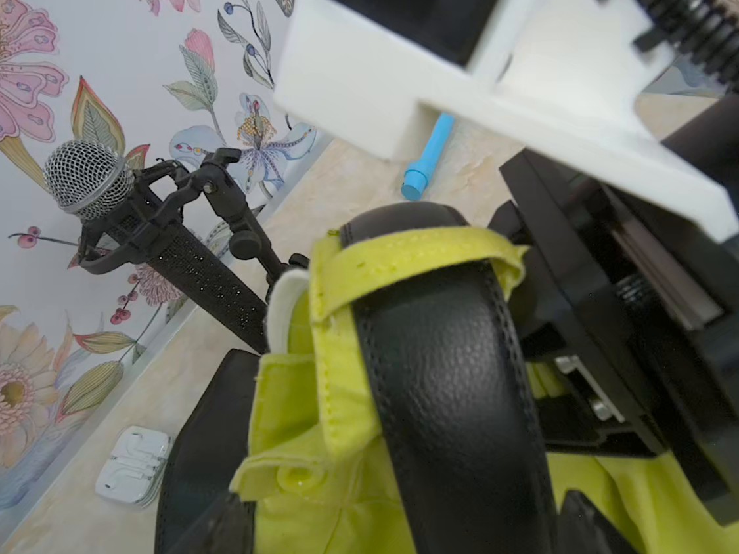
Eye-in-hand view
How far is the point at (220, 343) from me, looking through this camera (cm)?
Relative to the camera, the point at (220, 343) sits at a depth of 47.9cm.

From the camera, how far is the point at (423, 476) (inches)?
From the lens, the point at (423, 476) is about 3.3in away.

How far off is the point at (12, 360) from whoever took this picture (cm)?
The point at (12, 360) appears at a camera distance of 42.5cm.

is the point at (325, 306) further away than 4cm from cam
Yes.

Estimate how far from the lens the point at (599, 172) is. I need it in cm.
In camera coordinates, the point at (599, 172) has a depth of 7.7cm.

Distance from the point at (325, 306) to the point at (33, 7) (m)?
Straight-line distance, the point at (33, 7) to the point at (325, 306): 0.442m.

